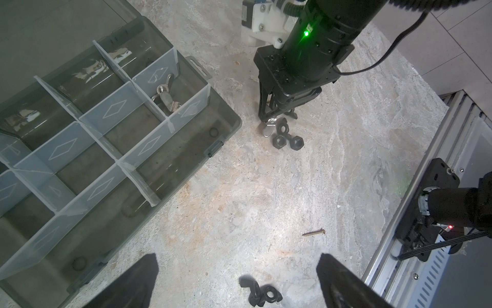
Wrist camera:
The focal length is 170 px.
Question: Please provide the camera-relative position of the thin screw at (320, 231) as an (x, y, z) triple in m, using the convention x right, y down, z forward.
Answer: (0.141, 0.108, 0.293)

